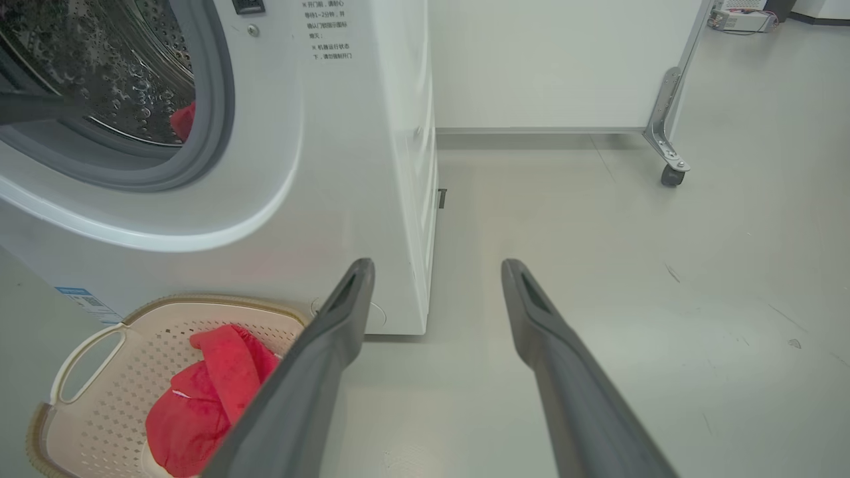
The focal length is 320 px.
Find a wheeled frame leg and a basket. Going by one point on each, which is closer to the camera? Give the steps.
Wheeled frame leg: at (677, 166), depth ≈ 75.2 cm
Basket: at (87, 439), depth ≈ 36.5 cm
Compare the depths: 36.5 < 75.2
Answer: basket
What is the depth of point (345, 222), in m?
0.35
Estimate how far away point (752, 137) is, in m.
0.92
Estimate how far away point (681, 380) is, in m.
0.46
